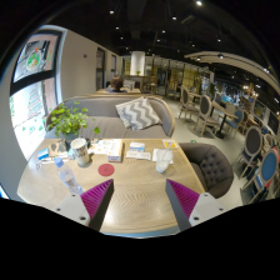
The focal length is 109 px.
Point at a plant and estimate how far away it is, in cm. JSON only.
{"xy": [69, 122], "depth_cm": 55.8}
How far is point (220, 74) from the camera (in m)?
4.05
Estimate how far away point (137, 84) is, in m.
3.87
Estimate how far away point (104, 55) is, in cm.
330.3
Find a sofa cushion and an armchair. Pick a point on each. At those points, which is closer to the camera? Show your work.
Sofa cushion: pixel (140, 114), depth ≈ 137.6 cm
Armchair: pixel (210, 165), depth ≈ 84.1 cm
Comparison: 84.1 < 137.6
Closer to the camera: armchair
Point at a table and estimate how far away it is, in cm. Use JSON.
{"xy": [137, 188], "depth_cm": 47.8}
